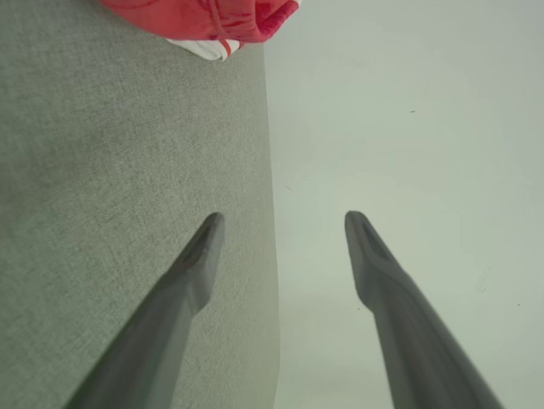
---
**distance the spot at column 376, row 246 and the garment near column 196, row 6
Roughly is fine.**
~11 cm

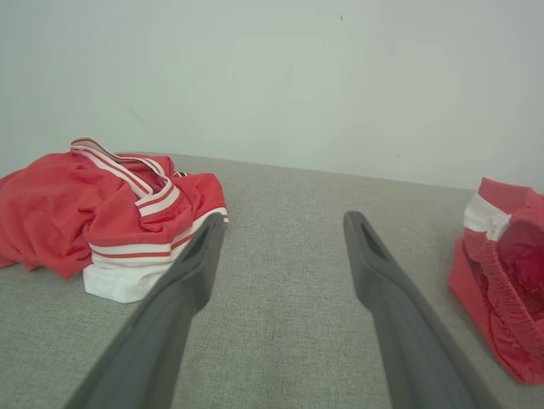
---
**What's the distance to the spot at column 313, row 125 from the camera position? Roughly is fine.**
~64 cm

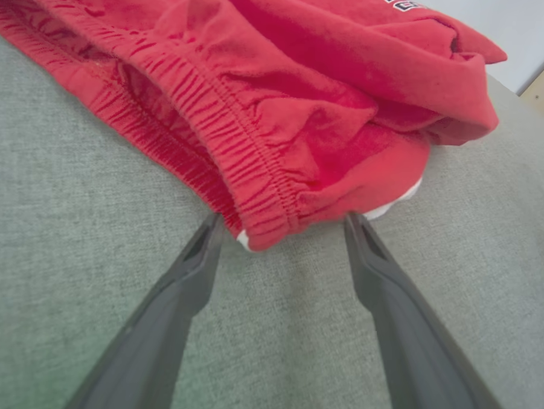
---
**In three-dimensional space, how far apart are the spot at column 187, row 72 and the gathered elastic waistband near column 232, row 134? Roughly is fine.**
~3 cm

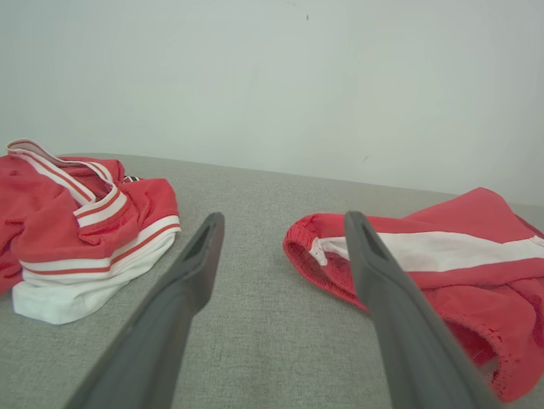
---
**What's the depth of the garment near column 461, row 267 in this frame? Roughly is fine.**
~25 cm

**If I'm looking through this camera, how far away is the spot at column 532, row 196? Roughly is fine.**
~71 cm

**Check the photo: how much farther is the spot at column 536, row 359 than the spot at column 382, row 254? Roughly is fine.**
~11 cm

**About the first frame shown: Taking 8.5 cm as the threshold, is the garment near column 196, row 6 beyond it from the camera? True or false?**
true

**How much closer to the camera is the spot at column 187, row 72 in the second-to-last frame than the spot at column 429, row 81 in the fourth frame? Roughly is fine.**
48 cm

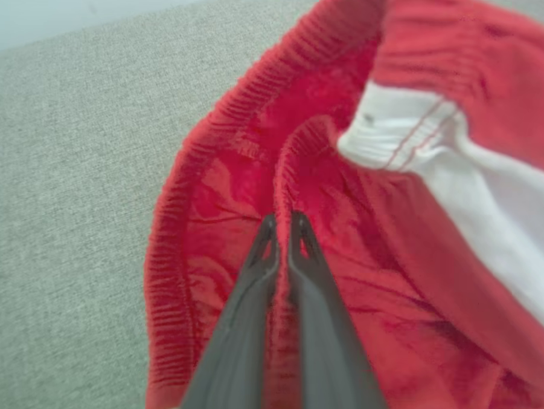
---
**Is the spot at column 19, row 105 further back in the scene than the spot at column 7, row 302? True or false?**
true

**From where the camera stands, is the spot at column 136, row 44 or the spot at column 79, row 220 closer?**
the spot at column 79, row 220

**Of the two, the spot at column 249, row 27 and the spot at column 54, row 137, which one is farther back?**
the spot at column 249, row 27

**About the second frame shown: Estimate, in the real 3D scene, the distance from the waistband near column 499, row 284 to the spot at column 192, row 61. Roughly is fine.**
~62 cm

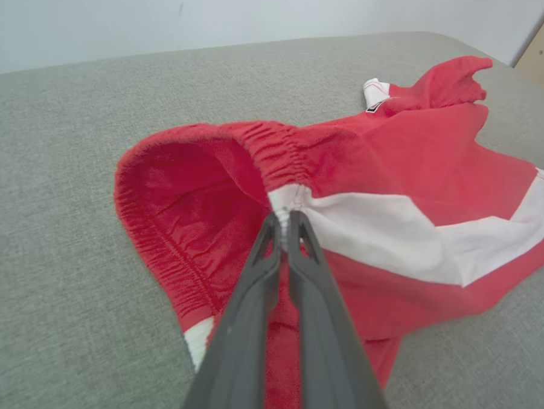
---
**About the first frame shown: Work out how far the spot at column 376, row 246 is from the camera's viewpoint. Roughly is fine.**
~9 cm

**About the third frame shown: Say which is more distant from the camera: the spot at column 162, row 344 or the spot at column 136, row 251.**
the spot at column 136, row 251

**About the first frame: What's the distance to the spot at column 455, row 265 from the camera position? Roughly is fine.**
~60 cm

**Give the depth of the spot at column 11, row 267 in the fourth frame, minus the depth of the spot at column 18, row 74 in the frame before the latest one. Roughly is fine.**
4 cm

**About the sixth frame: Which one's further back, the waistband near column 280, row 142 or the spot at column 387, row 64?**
the spot at column 387, row 64

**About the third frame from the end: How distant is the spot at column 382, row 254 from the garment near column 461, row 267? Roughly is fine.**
~22 cm

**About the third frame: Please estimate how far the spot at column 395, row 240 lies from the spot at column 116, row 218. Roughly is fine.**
~14 cm

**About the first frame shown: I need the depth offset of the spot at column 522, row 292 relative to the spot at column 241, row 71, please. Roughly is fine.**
~31 cm

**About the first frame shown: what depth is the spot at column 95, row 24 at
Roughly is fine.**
~12 cm

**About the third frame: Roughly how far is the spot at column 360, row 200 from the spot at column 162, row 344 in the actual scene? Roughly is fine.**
~9 cm

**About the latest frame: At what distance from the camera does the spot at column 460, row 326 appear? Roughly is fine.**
~16 cm

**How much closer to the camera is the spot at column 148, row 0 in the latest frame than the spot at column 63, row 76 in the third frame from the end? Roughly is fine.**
15 cm

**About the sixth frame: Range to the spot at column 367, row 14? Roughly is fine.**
~63 cm

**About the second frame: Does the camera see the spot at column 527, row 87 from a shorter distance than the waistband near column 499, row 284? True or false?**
false

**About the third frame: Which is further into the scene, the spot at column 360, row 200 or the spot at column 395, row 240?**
the spot at column 395, row 240

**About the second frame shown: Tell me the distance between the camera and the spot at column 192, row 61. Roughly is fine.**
~60 cm

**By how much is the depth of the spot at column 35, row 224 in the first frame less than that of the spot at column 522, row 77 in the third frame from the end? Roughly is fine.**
48 cm

